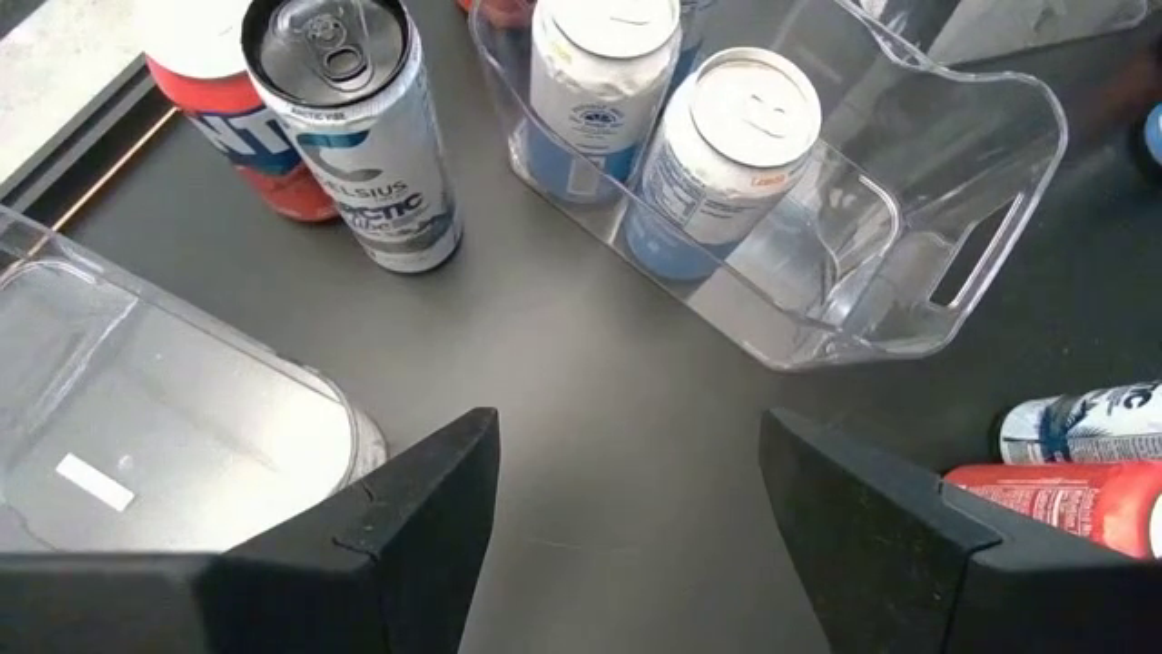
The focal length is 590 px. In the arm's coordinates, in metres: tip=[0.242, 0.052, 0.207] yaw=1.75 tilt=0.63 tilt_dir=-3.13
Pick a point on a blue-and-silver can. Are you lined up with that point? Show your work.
Blue-and-silver can: at (333, 51)
Where the gripper would land if lowered straight down: (557, 475)
Gap right in the picture ≈ -0.086 m
Gap up in the picture ≈ 0.129 m
Picture right, in the arm's axes = (cos(yaw), sin(yaw)) = (cos(1.75), sin(1.75)) = (-0.178, 0.984)
Picture up, in the arm's axes = (-sin(yaw), cos(yaw)) = (-0.984, -0.178)
Move = gap right × picture right + gap up × picture up = -0.086 × (-0.178, 0.984) + 0.129 × (-0.984, -0.178) = (-0.112, -0.108) m
Target = tip + move = (0.242, 0.052) + (-0.112, -0.108) = (0.130, -0.056) m
Length of the move = √((-0.112)² + (-0.108)²) = 0.156 m
Lined up (within 0.02 m)? 0.156 ≥ 0.02, so no
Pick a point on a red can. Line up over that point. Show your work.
Red can: at (187, 28)
Where the gripper would land if lowered straight down: (557, 475)
Gap right in the picture ≈ -0.153 m
Gap up in the picture ≈ 0.162 m
Picture right, in the arm's axes = (cos(yaw), sin(yaw)) = (cos(1.75), sin(1.75)) = (-0.178, 0.984)
Picture up, in the arm's axes = (-sin(yaw), cos(yaw)) = (-0.984, -0.178)
Move = gap right × picture right + gap up × picture up = -0.153 × (-0.178, 0.984) + 0.162 × (-0.984, -0.178) = (-0.132, -0.179) m
Target = tip + move = (0.242, 0.052) + (-0.132, -0.179) = (0.110, -0.127) m
Length of the move = √((-0.132)² + (-0.179)²) = 0.222 m
Already lined up (within 0.02 m)? 0.222 ≥ 0.02, so no
